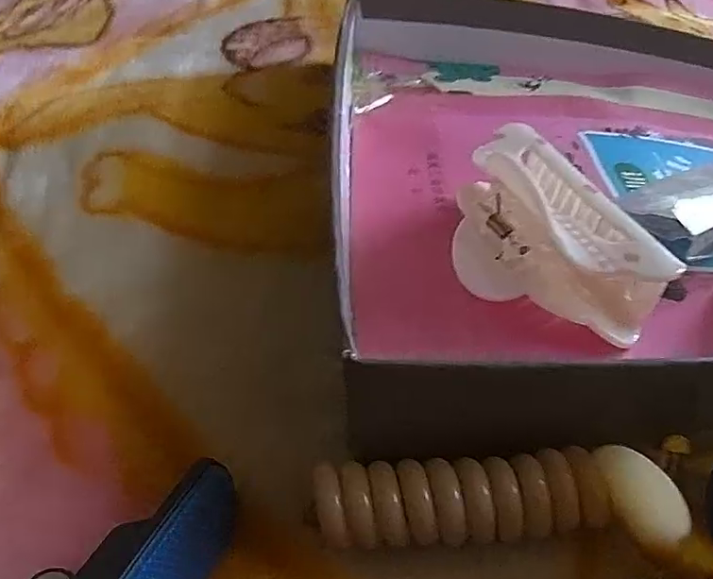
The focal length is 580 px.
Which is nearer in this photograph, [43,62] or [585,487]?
[585,487]

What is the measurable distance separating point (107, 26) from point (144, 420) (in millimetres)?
281

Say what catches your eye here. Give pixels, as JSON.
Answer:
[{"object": "coiled bracelet", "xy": [464, 497]}]

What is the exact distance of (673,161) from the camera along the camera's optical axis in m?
0.21

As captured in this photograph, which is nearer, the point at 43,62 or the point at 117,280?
the point at 117,280

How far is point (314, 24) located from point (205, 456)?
26.4cm

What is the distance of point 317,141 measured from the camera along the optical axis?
0.21 metres

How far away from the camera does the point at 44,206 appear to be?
0.18m

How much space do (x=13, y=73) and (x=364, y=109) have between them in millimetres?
201

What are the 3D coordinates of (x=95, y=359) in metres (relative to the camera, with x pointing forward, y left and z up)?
(0.135, 0.066, -0.017)

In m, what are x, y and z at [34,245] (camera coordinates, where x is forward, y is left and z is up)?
(0.165, 0.103, 0.014)

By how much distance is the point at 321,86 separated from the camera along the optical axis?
247 millimetres

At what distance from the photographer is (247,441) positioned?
0.12 meters

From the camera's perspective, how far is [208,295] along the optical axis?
6.01 inches

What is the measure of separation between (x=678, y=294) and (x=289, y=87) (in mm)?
179

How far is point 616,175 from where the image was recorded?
0.665 ft

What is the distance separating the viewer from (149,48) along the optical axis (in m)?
0.28
